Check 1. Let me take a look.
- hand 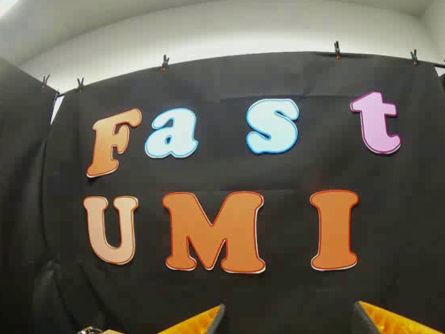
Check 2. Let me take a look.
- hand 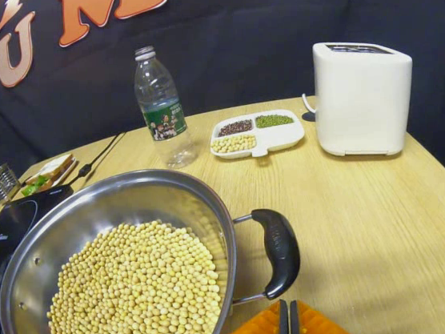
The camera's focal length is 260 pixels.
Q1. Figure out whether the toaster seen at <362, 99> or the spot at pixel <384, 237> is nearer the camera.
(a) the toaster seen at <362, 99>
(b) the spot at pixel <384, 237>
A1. (b) the spot at pixel <384, 237>

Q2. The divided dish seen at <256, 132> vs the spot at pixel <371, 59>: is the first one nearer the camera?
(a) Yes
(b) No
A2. (b) No

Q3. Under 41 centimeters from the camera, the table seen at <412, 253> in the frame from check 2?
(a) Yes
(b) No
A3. (a) Yes

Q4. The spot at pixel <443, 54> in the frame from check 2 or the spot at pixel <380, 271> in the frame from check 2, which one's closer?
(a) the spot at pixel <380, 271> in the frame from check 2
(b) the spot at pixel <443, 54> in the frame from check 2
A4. (a) the spot at pixel <380, 271> in the frame from check 2

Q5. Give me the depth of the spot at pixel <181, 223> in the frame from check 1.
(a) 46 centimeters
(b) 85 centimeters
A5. (b) 85 centimeters

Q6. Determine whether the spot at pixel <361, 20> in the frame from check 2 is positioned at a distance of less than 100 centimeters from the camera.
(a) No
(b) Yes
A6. (b) Yes

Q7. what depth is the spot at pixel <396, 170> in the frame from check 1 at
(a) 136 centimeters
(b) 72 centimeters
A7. (b) 72 centimeters

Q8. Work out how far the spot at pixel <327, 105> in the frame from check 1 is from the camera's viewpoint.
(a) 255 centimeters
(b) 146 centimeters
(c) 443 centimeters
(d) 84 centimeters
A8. (d) 84 centimeters

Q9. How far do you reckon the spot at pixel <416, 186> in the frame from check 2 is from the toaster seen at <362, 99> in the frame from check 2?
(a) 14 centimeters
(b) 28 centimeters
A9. (a) 14 centimeters

